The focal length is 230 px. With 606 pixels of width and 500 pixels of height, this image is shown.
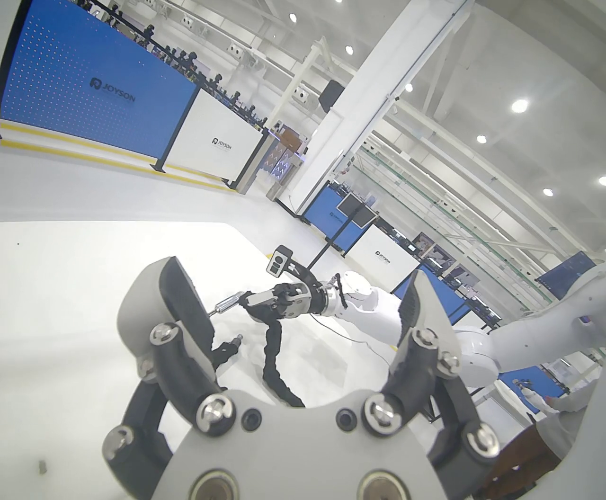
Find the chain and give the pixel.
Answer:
(271,361)

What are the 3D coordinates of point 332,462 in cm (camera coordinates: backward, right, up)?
(-5.0, 0.8, -4.7)

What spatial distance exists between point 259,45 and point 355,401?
23.243 ft

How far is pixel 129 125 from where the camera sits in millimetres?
2091

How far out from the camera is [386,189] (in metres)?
5.054

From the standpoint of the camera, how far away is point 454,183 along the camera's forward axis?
4.621 metres

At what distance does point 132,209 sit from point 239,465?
220.1 cm

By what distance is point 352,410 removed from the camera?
60mm

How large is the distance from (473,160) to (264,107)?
422.1cm

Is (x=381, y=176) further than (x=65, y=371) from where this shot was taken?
Yes

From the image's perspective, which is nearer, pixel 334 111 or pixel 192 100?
pixel 192 100

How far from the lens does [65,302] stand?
27.6cm

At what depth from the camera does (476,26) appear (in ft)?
8.875

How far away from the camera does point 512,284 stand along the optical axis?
4.264 m

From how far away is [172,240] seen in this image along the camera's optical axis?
0.523 metres

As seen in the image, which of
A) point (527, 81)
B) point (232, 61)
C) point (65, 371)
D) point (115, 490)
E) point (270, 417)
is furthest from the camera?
point (232, 61)

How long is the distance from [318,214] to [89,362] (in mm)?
4203

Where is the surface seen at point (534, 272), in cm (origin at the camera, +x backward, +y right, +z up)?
(-408.1, 457.6, -26.5)
